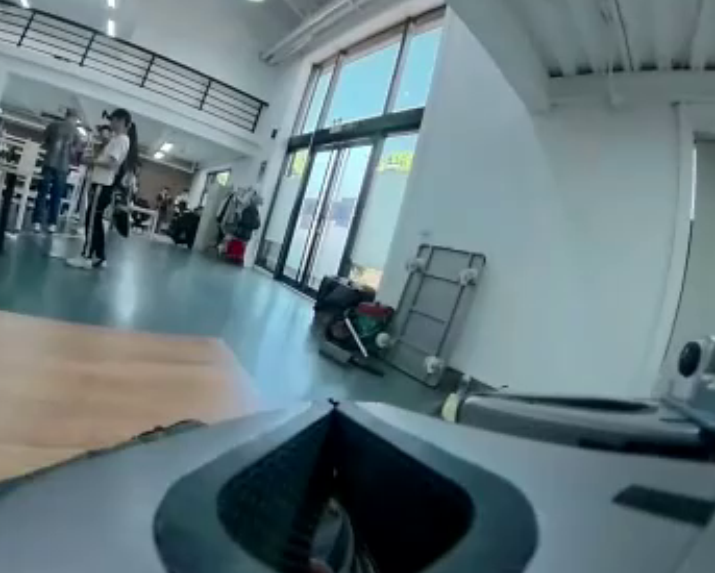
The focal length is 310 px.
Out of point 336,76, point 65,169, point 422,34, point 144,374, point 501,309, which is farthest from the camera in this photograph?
point 336,76

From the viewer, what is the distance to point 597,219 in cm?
191.4

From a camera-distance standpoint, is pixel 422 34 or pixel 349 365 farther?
pixel 422 34

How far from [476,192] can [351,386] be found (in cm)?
191.8

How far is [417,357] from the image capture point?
2626 millimetres

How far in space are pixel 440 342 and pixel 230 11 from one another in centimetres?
741.9

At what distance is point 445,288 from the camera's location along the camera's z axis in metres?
2.63

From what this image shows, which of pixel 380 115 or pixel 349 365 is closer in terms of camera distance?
pixel 349 365

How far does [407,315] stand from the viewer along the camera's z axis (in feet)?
9.24

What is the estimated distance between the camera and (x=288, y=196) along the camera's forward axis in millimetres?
5588

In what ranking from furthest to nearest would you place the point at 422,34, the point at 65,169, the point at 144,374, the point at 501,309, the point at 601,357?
the point at 422,34 → the point at 65,169 → the point at 501,309 → the point at 601,357 → the point at 144,374

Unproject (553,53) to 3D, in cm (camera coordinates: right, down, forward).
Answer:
(150.2, -167.0, 176.2)

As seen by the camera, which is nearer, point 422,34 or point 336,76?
point 422,34

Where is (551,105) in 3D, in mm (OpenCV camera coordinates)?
(1643, -1447, 2139)

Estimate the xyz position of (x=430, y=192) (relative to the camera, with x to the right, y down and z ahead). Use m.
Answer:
(0.729, -0.913, 2.973)

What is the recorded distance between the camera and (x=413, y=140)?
3.69m

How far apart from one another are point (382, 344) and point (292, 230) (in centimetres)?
323.5

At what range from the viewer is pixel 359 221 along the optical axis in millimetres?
4166

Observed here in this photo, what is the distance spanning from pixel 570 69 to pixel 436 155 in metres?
1.45

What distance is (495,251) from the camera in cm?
244.9

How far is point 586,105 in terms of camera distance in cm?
194.8

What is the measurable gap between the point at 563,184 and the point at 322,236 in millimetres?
3366

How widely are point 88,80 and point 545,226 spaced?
23.800ft
